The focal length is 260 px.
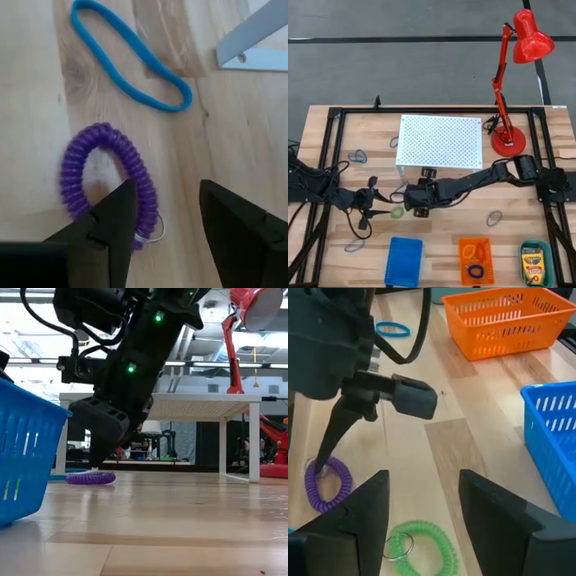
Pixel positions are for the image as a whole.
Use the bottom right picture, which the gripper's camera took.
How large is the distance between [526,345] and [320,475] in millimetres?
317

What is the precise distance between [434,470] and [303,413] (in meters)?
0.179

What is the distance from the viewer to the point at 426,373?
354mm

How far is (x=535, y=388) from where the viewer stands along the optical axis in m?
0.233

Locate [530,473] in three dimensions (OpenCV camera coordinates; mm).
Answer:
(87, 38, 241)

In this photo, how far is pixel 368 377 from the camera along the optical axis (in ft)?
0.602

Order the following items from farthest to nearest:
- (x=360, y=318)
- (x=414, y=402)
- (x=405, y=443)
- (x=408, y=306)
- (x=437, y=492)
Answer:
(x=408, y=306), (x=405, y=443), (x=437, y=492), (x=414, y=402), (x=360, y=318)

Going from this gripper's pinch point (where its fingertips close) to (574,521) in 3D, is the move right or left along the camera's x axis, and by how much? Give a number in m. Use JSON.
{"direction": "right", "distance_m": 0.108}

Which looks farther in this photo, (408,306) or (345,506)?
(408,306)

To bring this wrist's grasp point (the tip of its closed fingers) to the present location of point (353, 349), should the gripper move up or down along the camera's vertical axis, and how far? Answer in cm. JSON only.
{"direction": "up", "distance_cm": 6.0}

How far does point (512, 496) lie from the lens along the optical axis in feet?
0.270

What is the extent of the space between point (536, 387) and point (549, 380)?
123 mm

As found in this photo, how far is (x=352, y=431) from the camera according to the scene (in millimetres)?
280

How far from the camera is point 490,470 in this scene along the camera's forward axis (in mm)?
243

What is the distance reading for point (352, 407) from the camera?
18.2cm

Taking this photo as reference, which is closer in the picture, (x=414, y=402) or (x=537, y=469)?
(x=414, y=402)

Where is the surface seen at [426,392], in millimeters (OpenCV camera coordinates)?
(-5, -28, 184)

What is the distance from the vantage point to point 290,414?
20.4 cm

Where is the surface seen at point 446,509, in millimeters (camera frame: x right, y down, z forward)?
(11, 64, 216)

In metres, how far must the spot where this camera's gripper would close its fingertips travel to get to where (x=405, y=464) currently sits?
0.140

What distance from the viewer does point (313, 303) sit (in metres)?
0.136

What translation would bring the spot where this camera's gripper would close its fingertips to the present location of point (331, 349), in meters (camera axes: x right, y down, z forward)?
(-0.045, -0.059, 0.008)

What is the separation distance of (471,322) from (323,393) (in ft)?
1.174

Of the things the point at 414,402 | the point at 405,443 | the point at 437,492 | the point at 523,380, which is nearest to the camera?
the point at 414,402

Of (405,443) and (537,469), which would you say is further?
(405,443)

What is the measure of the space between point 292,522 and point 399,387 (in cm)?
14.5

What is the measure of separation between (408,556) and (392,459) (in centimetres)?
9.3
